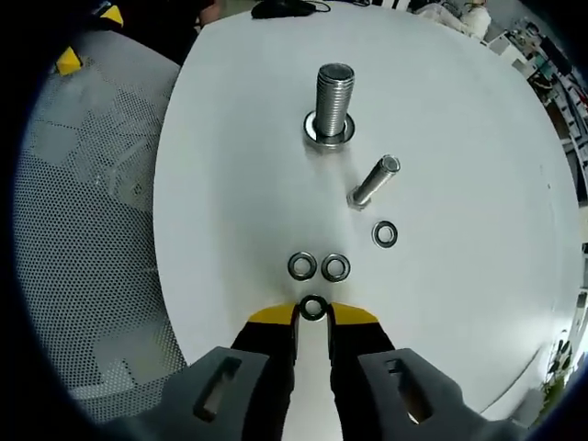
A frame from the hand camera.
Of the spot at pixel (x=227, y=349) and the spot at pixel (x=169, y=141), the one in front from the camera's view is the spot at pixel (x=227, y=349).
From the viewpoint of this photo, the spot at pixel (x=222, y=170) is 0.14m away.
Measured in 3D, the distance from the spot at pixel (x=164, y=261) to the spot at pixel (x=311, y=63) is 0.24m.
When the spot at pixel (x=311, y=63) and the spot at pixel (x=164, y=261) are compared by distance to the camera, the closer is the spot at pixel (x=164, y=261).
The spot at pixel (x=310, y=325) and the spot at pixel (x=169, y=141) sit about 0.21m from each other.
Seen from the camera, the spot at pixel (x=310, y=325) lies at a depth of 0.12m.
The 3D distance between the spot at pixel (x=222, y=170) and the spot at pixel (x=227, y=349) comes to 0.13m.
